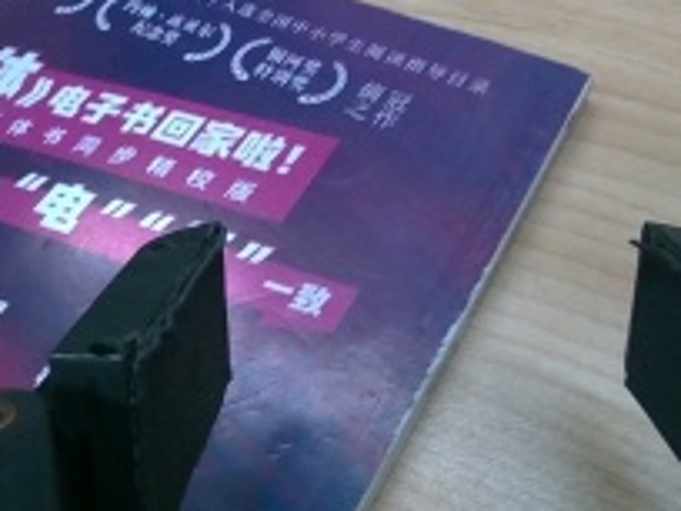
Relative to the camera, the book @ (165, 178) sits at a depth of 15 centimetres.
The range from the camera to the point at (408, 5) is 19 centimetres.
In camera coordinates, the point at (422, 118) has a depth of 15 centimetres.
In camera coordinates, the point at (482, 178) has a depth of 14 centimetres.
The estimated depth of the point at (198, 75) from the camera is 17 centimetres.
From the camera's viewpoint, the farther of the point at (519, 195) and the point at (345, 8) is the point at (345, 8).
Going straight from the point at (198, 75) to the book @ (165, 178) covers 3 centimetres.
